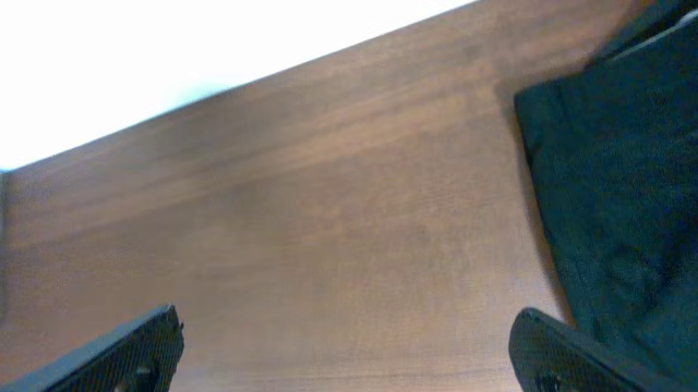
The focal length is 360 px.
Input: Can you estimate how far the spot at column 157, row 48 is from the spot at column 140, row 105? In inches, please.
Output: 5.2
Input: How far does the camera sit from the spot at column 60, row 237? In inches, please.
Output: 21.6
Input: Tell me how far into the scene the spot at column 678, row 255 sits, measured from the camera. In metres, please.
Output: 0.292
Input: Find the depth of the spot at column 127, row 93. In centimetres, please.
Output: 47.9
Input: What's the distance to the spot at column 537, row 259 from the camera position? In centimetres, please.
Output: 34.2
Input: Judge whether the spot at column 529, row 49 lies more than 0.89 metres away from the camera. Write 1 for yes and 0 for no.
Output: 0
